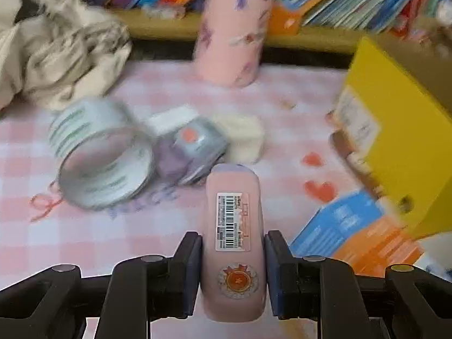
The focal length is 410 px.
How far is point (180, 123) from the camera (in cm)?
36.4
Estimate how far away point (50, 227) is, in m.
0.296
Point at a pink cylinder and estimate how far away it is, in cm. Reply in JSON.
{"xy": [236, 23], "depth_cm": 47.7}
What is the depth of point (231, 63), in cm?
50.9
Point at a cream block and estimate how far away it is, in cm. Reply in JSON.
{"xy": [244, 131], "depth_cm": 38.8}
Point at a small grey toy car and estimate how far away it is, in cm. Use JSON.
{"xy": [190, 145], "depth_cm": 34.1}
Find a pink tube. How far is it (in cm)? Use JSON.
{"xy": [234, 246], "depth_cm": 14.4}
